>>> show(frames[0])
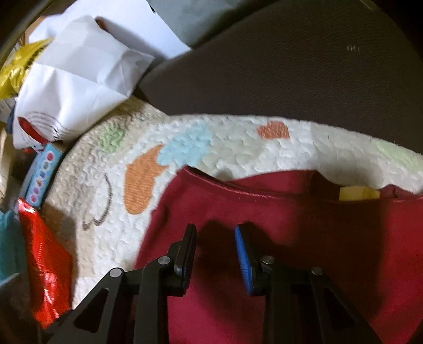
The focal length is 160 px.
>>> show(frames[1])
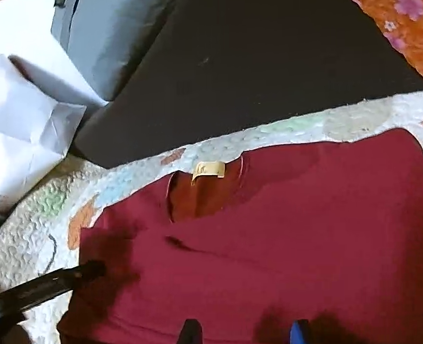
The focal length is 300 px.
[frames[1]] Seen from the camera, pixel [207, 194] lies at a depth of 30.8 centimeters.
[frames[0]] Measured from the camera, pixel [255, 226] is 11.4 centimeters away.
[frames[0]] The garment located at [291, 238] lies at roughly 9.9 centimeters from the camera.
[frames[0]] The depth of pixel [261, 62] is 14.9 centimeters.
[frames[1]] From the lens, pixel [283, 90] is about 35.2 centimeters away.
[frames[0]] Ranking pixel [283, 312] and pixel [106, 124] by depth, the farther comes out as pixel [106, 124].
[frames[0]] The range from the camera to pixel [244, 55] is 15.2 centimeters.
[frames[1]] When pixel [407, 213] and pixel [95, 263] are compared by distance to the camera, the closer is pixel [407, 213].
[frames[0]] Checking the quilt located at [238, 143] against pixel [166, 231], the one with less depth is pixel [166, 231].
